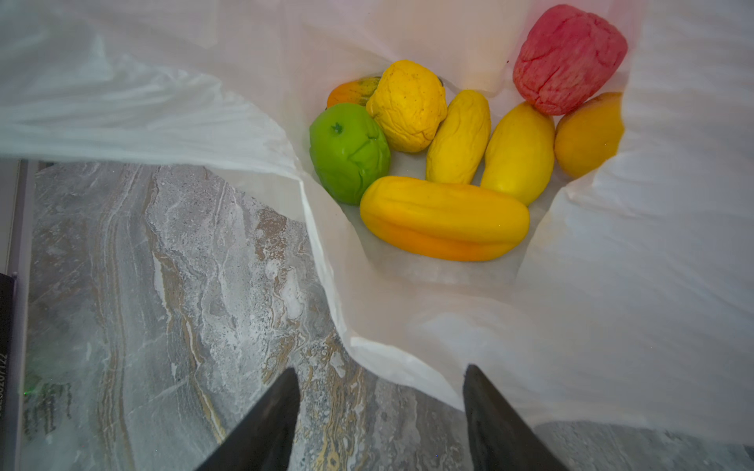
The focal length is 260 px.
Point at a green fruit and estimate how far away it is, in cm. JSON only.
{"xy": [349, 151], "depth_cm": 20.6}
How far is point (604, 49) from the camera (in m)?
0.180
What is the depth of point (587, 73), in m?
0.185
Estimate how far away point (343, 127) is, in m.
0.206
